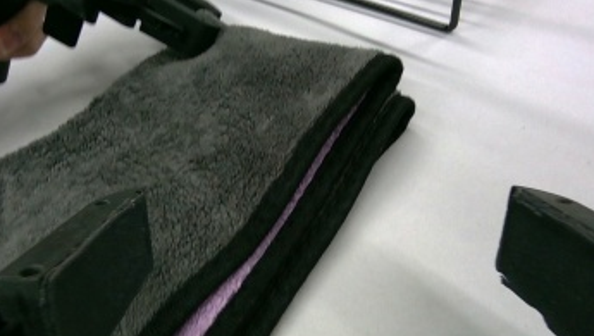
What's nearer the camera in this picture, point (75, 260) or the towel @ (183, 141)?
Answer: point (75, 260)
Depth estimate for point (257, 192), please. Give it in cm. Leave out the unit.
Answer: 14.2
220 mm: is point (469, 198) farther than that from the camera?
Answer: Nope.
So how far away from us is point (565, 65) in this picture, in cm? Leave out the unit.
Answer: 18.0
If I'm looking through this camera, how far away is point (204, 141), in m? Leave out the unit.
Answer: 0.166
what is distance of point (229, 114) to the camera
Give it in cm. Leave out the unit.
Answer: 17.2
